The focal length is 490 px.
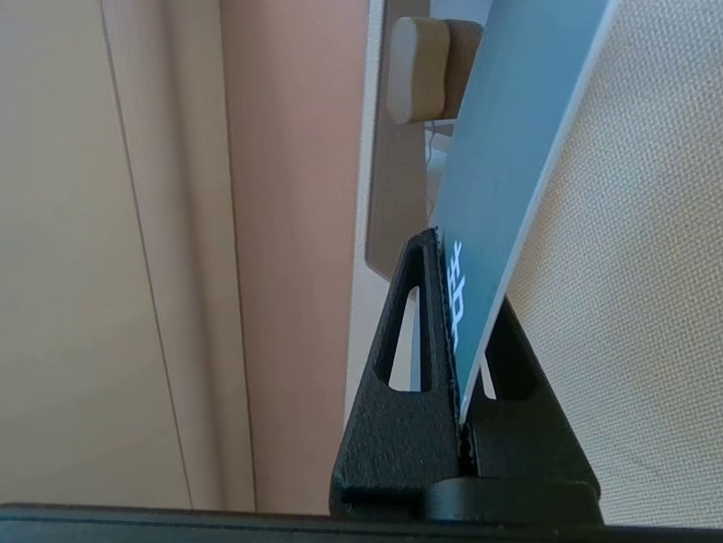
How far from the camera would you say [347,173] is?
366 mm

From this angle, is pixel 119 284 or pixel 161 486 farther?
pixel 161 486

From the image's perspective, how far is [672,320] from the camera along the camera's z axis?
14.5 centimetres

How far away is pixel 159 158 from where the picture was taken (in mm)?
509

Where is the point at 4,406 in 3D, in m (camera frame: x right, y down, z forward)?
(-0.362, 0.138, 0.514)

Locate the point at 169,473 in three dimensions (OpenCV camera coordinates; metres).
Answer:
(-0.259, 0.275, 0.672)

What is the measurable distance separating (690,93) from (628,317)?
0.072 meters

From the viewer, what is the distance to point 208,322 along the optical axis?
63.1 cm

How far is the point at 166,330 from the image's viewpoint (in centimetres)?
58.1

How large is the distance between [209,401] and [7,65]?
0.441m

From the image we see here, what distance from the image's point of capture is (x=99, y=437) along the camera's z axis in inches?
23.16

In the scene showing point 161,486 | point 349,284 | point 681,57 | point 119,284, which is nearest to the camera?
point 681,57

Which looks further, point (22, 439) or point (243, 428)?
point (243, 428)

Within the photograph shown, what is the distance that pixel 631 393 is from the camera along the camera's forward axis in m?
0.163

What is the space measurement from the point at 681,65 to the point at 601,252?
0.061m

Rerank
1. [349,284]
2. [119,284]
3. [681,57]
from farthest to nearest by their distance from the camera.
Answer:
[119,284] → [349,284] → [681,57]

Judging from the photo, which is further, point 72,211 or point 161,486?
point 161,486

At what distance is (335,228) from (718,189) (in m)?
0.296

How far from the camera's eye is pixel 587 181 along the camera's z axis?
15.9 cm

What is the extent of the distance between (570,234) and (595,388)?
5.9cm

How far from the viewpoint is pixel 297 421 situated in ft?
1.869

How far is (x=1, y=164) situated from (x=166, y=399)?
0.320m

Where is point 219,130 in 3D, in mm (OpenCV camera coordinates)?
(-161, -161, 564)
